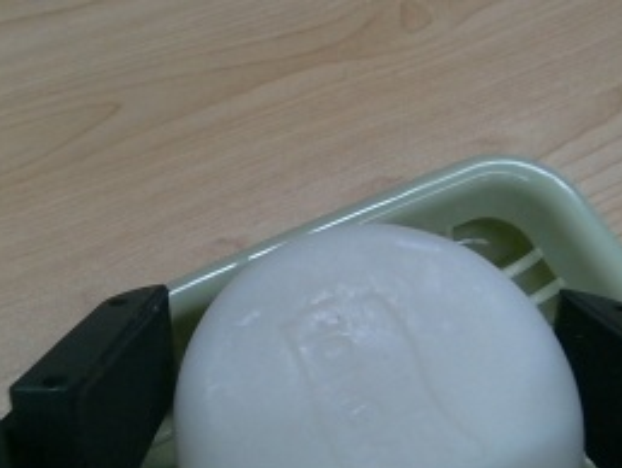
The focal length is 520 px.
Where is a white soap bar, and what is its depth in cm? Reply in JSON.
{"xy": [377, 413], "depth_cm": 6.7}
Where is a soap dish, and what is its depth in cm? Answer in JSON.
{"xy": [495, 201], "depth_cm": 12.2}
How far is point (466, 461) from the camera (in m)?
0.07
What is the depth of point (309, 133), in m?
0.16
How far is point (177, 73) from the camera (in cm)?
17.0
